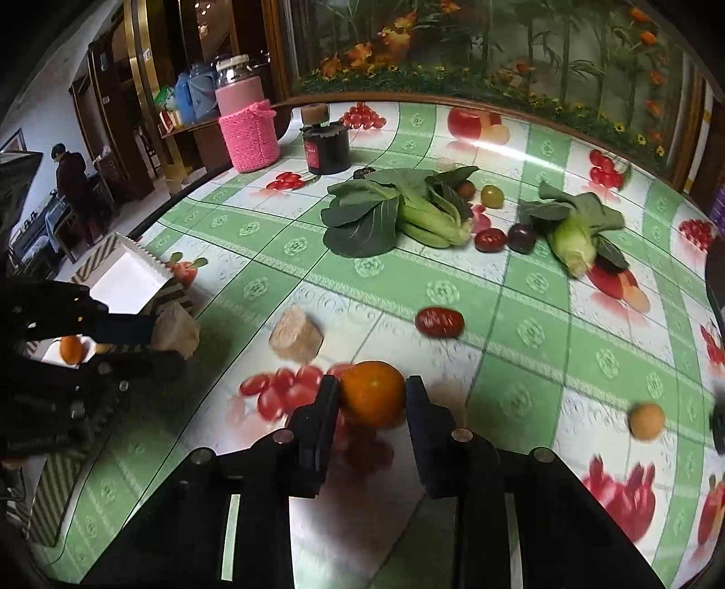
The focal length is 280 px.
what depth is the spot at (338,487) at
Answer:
4.6in.
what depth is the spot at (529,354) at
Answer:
6.0in.
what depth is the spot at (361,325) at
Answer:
6.9in.
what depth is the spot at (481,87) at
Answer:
29.0in.
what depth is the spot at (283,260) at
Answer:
8.6in.
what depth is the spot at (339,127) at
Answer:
11.6in.
